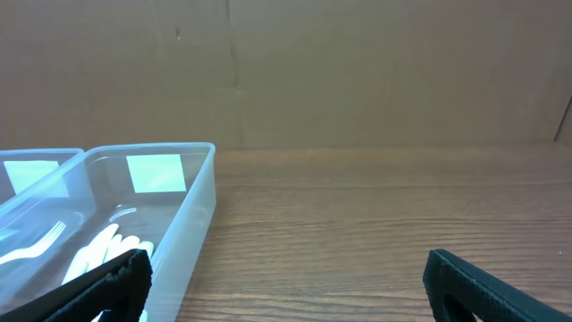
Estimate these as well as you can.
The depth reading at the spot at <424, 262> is 328 millimetres.
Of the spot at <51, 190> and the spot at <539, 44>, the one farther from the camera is the spot at <539, 44>.
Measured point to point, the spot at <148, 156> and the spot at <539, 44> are 697 millimetres apart.
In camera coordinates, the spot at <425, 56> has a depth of 539 millimetres.
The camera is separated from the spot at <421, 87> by 564 millimetres.
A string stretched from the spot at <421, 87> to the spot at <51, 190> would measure 620 millimetres.
